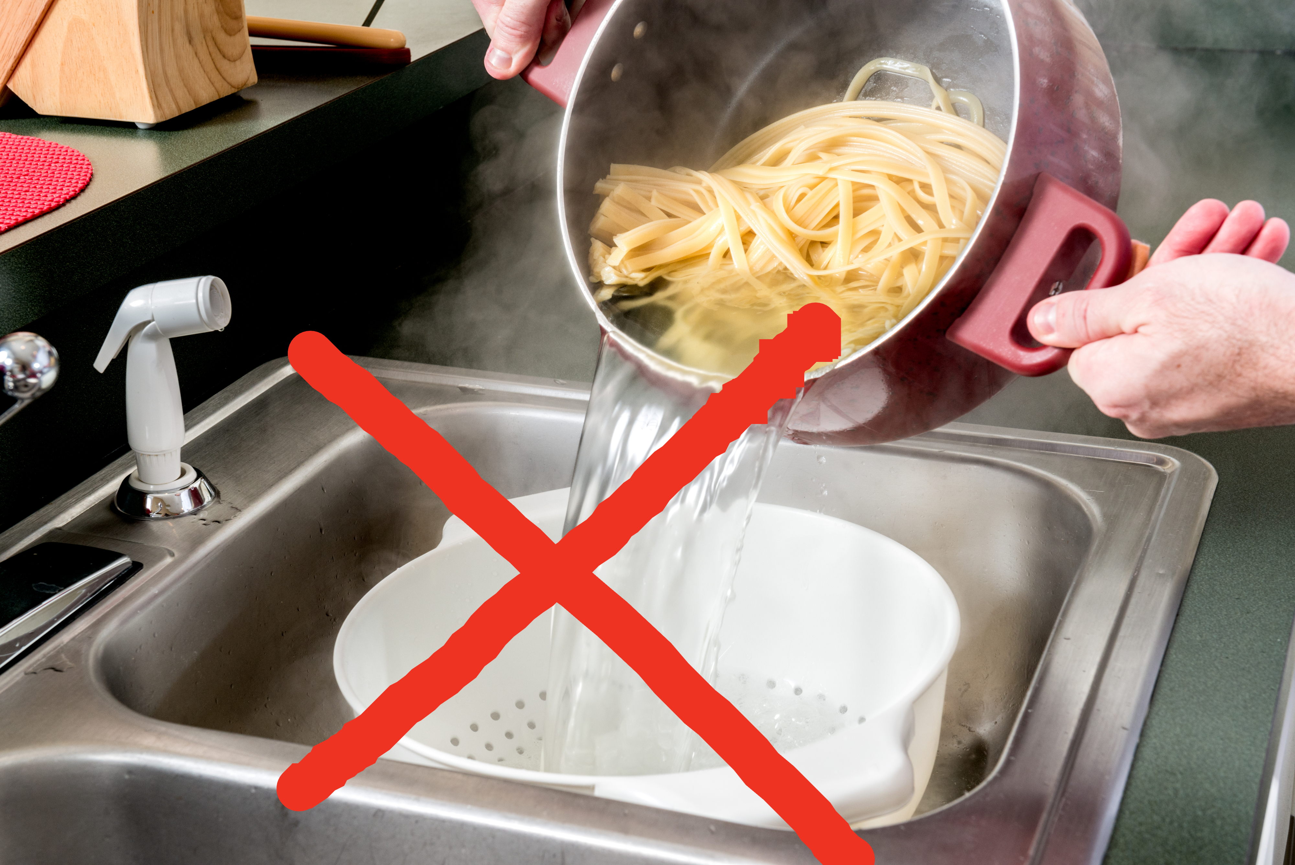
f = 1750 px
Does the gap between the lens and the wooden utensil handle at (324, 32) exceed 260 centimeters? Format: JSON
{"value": false}
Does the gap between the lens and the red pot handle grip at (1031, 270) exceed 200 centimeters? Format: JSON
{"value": false}
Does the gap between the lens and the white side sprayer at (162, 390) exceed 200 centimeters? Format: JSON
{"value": false}
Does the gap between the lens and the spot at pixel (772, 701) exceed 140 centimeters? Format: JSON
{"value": false}
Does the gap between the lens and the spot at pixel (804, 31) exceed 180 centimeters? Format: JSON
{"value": false}
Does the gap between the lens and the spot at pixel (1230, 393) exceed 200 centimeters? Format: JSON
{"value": false}
